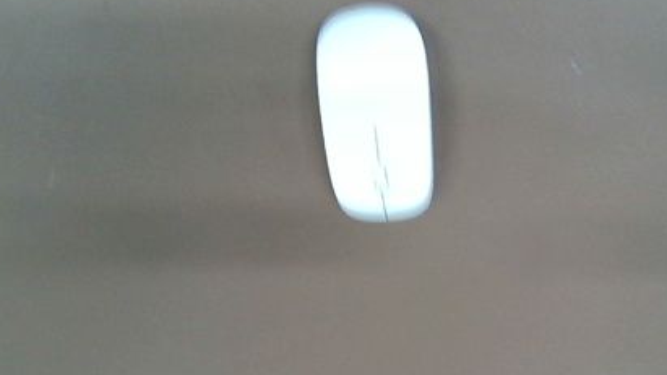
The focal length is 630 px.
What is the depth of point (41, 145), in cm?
35.9
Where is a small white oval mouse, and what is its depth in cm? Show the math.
Location: (374, 70)
Opposite edges: (367, 5), (383, 221)
Size in the image = √((383 - 367)² + (221 - 5)²) = 217 px
Actual size ≈ 11.6 cm
Depth = focal length · actual size / size in the image = 630 · 11.6 / 217 = 33.7 cm
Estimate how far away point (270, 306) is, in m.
0.405
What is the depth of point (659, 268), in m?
0.386
